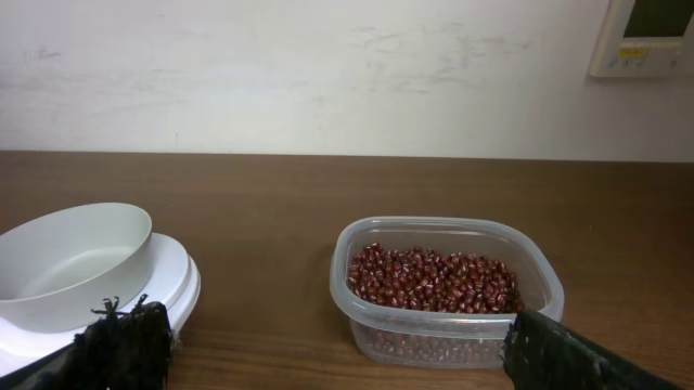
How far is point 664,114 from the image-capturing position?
55.6cm

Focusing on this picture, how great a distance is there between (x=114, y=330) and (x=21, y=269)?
302 millimetres

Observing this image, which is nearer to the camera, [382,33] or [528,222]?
[528,222]

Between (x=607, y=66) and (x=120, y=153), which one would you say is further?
(x=120, y=153)

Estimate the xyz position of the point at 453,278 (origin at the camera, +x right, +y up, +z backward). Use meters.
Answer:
(0.088, -0.068, -0.282)

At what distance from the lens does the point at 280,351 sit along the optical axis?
0.28 meters

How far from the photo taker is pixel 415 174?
0.56 meters

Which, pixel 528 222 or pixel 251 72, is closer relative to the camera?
pixel 528 222

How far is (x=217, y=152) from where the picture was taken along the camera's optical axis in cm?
64.3

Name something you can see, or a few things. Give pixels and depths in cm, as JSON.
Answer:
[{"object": "beans", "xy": [435, 283], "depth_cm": 27.7}]

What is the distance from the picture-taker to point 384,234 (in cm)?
31.4

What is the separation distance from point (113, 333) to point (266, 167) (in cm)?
52.6

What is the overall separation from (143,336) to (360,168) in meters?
0.51

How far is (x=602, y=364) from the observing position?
0.208 ft

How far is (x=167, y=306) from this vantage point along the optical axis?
0.928 feet

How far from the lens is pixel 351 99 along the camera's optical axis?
579mm

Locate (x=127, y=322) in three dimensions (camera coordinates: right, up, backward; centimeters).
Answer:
(-4.8, -2.8, -7.7)

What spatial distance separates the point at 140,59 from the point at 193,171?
20.4 cm
